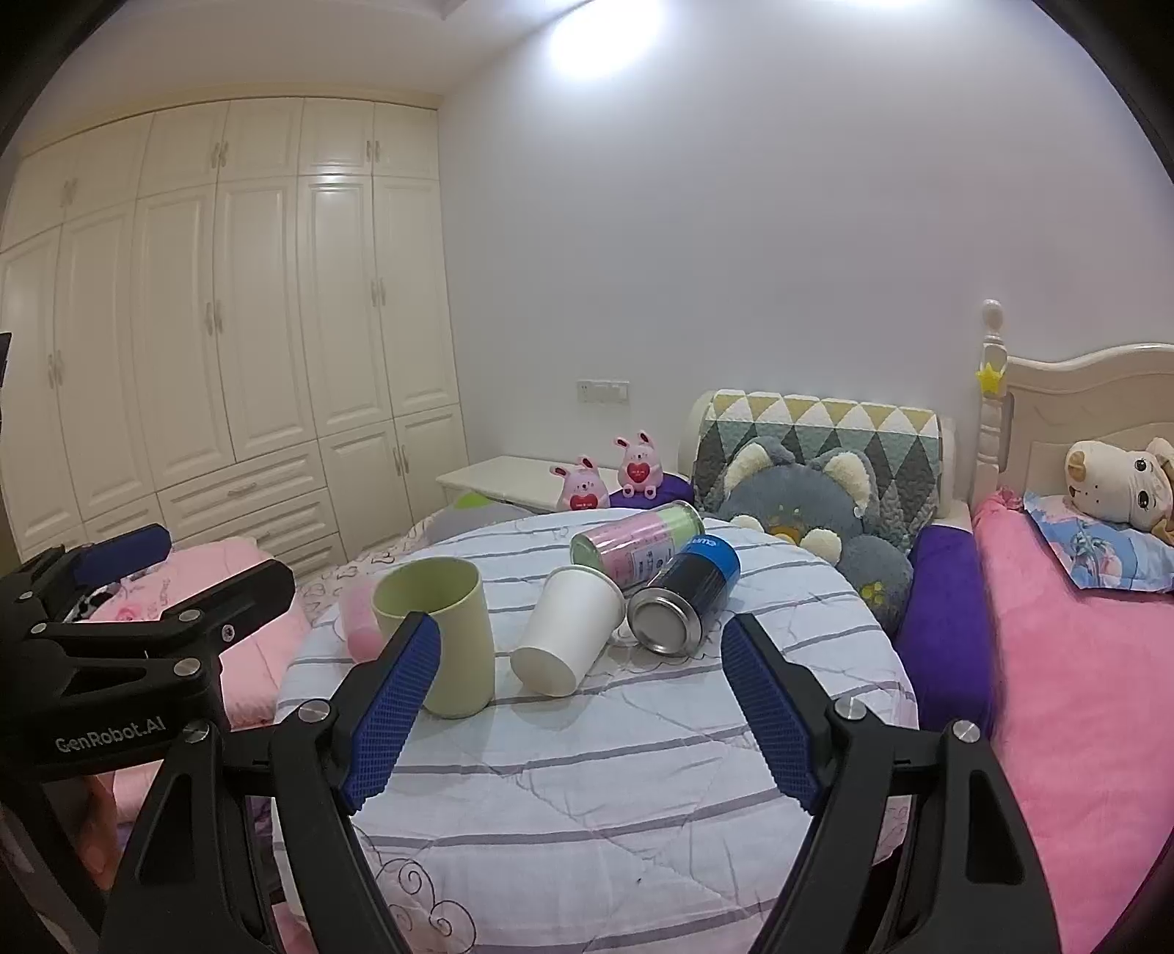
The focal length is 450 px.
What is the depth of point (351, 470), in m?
1.848
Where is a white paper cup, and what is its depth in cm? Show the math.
Pixel: (572, 621)
Opposite edges: (531, 615), (602, 648)
Span in pixels = √((602 − 531)² + (648 − 615)²) = 78 px
Real span ≈ 5.7 cm
Depth = focal length × real span / span in pixels = 450 × 5.7 / 78 = 32.9 cm
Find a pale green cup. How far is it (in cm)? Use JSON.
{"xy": [442, 588], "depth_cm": 31.6}
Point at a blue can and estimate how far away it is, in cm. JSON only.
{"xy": [674, 610], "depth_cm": 31.9}
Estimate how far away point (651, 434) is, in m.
1.516
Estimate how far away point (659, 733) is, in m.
0.262
